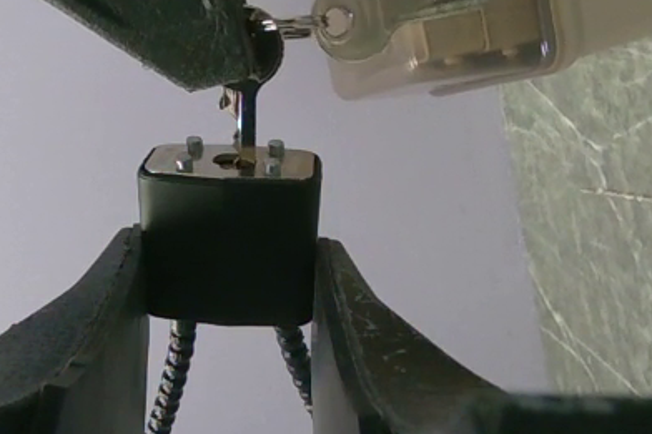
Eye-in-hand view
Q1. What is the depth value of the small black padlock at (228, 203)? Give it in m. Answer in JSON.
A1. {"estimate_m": 0.129}

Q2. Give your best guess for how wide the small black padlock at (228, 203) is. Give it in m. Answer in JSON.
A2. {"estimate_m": 0.032}

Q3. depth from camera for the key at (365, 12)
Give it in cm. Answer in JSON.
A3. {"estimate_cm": 12.6}

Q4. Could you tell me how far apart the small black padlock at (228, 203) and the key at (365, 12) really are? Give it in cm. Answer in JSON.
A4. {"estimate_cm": 4.1}

